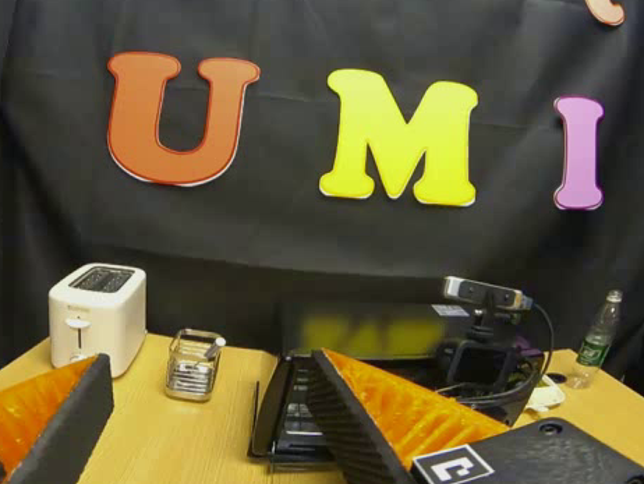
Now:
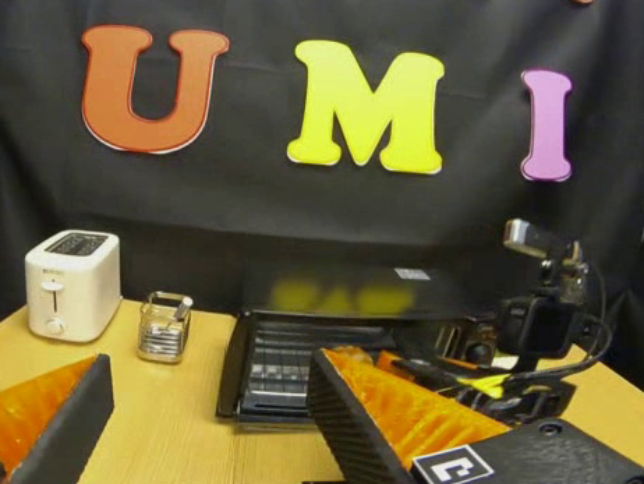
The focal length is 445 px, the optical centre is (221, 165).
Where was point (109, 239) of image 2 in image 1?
[135, 273]
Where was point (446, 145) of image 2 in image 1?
[480, 176]
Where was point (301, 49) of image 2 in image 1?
[334, 78]
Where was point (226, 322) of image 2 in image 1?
[256, 359]
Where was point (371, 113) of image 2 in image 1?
[405, 144]
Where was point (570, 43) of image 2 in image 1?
[601, 68]
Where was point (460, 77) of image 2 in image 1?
[494, 106]
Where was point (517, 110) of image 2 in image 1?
[550, 139]
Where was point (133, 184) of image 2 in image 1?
[160, 217]
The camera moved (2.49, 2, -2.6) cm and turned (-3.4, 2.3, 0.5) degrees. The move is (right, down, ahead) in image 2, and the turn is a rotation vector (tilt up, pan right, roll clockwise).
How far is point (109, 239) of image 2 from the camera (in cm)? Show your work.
In image 1: (135, 273)
Lens distortion: too large to triangulate
Depth ≈ 74.4 cm
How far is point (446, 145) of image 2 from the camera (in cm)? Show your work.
In image 1: (480, 176)
Lens distortion: too large to triangulate
Depth ≈ 86.2 cm
